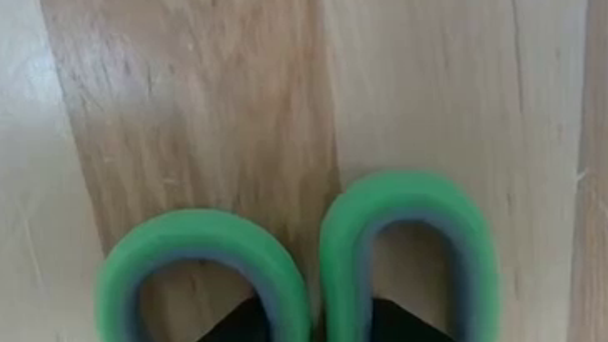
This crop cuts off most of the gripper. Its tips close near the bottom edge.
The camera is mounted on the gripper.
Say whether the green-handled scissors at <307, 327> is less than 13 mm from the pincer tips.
no
